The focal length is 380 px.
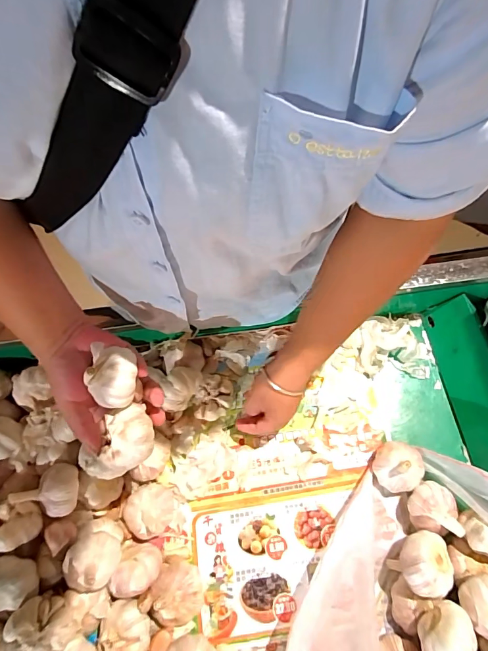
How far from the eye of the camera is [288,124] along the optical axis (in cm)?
16.8

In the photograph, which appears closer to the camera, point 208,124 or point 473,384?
point 208,124

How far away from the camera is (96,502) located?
44.5 cm

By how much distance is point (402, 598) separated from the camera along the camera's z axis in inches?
15.83

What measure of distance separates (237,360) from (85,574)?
267mm

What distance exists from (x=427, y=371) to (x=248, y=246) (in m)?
0.38

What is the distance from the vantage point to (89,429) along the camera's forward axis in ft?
1.14

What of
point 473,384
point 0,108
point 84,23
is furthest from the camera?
point 473,384

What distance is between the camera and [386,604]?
41.6 centimetres

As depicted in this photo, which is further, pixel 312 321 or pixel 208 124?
pixel 312 321

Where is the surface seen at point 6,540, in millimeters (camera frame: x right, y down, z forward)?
(-231, 209, 396)

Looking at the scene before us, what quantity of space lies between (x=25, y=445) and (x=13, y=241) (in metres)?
0.26

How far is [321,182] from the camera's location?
0.19 metres

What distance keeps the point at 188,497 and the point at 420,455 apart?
0.28 metres

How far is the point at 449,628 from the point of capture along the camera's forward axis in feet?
1.14

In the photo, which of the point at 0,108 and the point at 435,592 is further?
the point at 435,592

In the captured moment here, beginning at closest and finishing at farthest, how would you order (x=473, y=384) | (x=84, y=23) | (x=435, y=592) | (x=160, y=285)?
1. (x=84, y=23)
2. (x=160, y=285)
3. (x=435, y=592)
4. (x=473, y=384)

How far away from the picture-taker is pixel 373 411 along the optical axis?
0.49 m

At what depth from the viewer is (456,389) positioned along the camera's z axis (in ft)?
1.59

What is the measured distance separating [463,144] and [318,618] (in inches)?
17.40

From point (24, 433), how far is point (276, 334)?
1.052 ft

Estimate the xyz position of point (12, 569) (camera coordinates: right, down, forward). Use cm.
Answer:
(-22.2, 23.5, 39.3)

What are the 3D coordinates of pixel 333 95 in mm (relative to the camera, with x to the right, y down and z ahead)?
(39, -101, 160)
